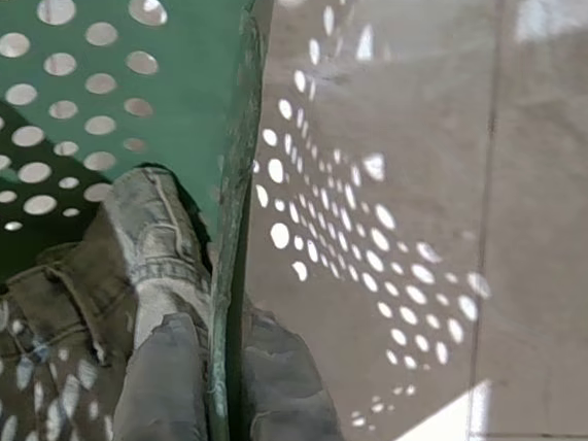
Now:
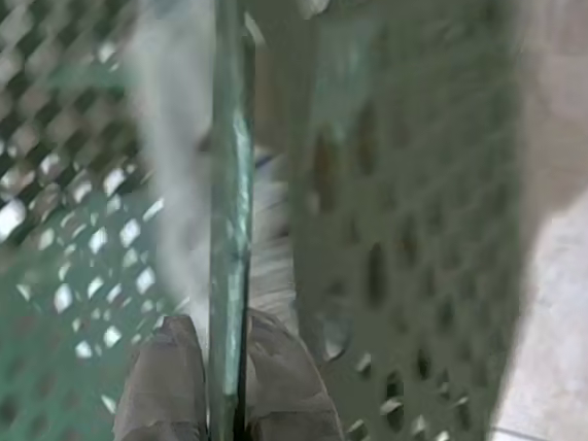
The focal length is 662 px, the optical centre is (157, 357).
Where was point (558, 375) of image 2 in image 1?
out of view
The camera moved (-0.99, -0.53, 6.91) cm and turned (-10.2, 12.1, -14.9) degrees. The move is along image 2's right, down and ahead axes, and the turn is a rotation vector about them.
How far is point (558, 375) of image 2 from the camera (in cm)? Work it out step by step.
Same point in image 1: out of view, so can't triangulate
Depth ~ 50.9 cm
